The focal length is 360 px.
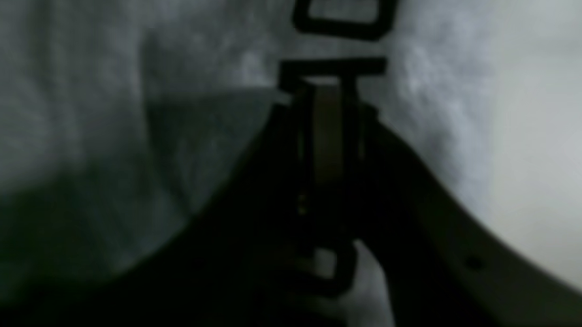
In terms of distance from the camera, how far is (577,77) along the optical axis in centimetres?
12.9

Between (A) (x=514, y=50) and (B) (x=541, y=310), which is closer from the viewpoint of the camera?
(B) (x=541, y=310)

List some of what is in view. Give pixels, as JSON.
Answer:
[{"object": "letters", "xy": [343, 6]}, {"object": "T-shirt", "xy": [49, 66]}]

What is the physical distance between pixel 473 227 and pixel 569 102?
111 millimetres

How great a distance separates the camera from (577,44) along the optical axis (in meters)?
0.128

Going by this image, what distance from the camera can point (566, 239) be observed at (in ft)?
0.439

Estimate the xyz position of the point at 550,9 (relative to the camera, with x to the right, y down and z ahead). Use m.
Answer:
(0.105, -0.062, 0.128)

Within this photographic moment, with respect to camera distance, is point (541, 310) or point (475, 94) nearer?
point (541, 310)

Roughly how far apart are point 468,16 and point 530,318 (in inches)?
4.90

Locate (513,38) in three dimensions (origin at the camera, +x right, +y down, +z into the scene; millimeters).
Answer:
(90, -50, 131)

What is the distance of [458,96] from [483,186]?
3.7 cm

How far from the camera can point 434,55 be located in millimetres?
134

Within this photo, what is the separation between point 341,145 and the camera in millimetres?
96

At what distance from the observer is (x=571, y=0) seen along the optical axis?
0.127 meters

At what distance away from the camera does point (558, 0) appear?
0.128 metres

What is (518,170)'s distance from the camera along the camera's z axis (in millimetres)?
134

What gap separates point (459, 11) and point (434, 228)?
10.9 centimetres
